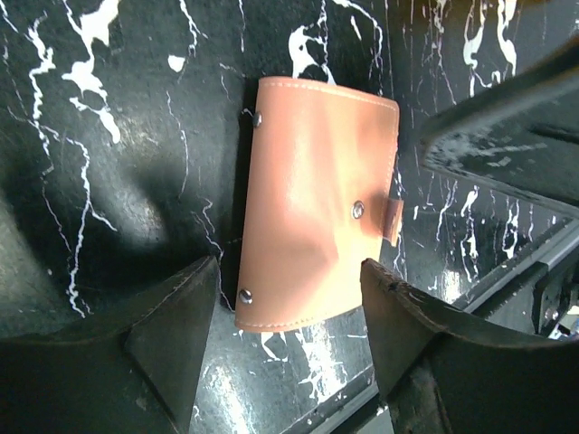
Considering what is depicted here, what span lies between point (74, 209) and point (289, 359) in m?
0.129

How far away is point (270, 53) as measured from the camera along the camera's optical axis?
5.80 inches

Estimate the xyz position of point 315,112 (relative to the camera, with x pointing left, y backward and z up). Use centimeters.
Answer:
(-1.0, -13.8, 4.2)

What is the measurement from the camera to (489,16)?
0.224m

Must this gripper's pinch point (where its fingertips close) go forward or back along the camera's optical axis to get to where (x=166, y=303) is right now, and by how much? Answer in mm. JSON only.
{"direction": "back", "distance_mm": 56}

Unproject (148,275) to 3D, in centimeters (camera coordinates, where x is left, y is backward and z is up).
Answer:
(5.6, -13.9, -2.2)

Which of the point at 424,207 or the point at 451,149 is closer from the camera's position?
the point at 451,149

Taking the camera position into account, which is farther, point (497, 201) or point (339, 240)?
point (497, 201)

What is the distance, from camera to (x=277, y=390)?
0.625 feet

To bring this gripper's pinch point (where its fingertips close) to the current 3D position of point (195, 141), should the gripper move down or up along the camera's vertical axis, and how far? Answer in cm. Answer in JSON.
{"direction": "up", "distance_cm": 5.0}

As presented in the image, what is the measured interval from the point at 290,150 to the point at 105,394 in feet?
0.329

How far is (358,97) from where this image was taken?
0.489 ft

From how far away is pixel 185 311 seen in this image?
0.106 m

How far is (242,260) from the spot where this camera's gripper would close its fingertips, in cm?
1.9

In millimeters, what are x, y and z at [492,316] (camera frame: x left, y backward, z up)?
(-181, -313, -86)

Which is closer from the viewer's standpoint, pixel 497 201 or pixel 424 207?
pixel 424 207

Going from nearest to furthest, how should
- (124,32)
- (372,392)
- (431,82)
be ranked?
(124,32), (431,82), (372,392)

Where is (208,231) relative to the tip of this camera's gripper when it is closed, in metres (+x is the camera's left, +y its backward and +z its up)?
(0.033, 0.000, 0.014)

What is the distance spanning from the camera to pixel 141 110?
0.125 m

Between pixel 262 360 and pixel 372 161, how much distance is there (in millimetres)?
113

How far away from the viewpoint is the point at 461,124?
0.406 feet

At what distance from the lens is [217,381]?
167 millimetres

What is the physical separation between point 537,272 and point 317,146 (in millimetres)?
333

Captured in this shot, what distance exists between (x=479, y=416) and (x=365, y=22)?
0.563 ft

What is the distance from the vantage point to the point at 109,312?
8.7 cm

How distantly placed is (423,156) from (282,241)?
0.209 ft

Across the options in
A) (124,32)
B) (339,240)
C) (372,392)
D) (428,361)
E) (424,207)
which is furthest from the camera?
(372,392)
